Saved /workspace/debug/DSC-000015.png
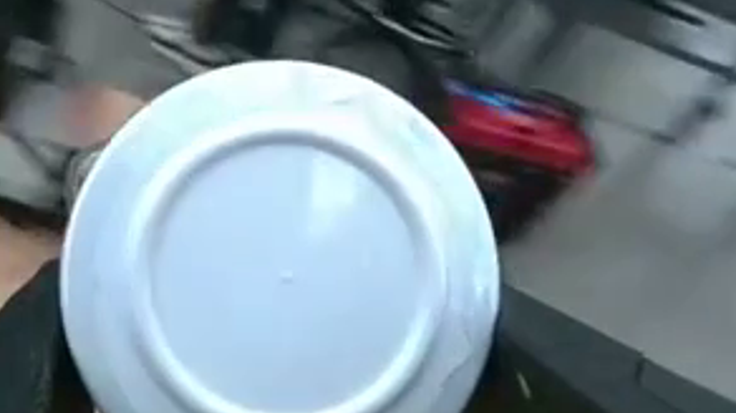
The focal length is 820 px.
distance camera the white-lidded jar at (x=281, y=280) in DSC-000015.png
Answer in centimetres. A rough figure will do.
Approx. 8 centimeters
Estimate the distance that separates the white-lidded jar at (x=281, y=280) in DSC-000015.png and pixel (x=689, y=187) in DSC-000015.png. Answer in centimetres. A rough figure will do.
Approx. 348 centimeters
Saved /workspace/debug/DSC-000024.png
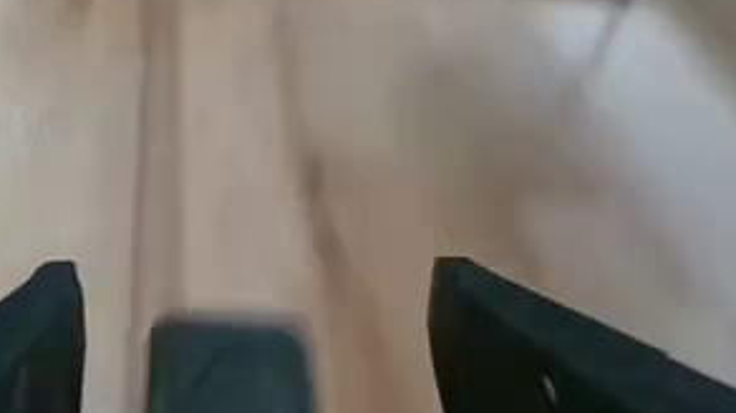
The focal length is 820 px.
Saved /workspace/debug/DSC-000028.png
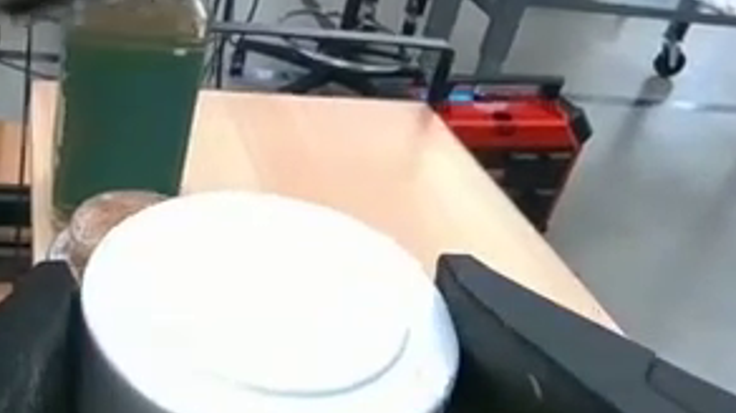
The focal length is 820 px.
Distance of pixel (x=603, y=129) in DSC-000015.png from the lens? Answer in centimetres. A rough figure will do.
Approx. 337 centimeters
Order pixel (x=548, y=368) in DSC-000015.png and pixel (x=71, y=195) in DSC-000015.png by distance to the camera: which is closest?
Pixel (x=548, y=368) in DSC-000015.png
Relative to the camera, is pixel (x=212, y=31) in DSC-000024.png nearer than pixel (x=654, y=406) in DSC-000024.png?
No
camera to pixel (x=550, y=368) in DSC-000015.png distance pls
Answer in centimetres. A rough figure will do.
Approx. 8 centimeters
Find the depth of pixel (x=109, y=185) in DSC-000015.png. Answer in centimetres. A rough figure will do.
Approx. 8 centimeters
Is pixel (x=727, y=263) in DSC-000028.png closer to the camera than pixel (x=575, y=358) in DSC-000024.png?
No
